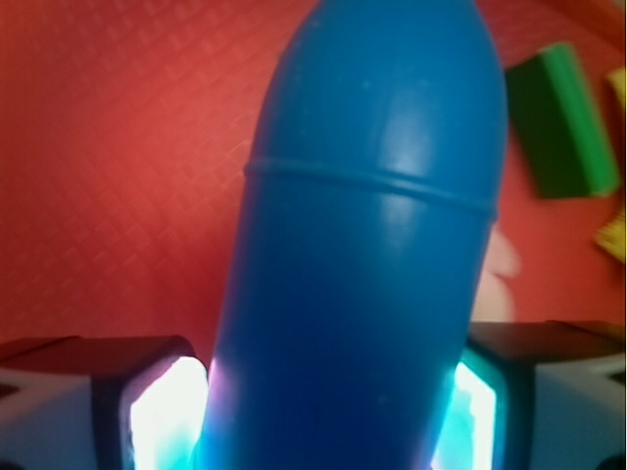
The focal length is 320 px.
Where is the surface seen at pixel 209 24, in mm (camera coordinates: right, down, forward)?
(-33, -80, 116)

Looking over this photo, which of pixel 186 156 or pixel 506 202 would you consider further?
pixel 506 202

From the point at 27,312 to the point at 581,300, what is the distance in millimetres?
259

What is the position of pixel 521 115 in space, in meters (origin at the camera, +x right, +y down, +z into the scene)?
(0.095, -0.053, 0.131)

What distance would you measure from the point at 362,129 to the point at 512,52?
13.7 cm

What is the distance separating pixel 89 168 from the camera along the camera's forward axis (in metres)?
0.116

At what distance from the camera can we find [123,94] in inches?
4.51

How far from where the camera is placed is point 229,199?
0.411ft

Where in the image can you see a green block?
[554, 121]

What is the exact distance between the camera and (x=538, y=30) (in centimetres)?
13.7

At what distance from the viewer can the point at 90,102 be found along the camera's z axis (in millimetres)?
113

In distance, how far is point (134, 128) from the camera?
0.117m

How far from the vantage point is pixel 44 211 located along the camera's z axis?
0.379 feet

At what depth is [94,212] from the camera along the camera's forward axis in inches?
4.66

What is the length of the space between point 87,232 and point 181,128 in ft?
0.174

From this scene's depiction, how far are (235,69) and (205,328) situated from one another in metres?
0.102

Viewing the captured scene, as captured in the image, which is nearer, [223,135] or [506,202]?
[223,135]

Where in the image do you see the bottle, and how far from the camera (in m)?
(372,246), 0.054 m
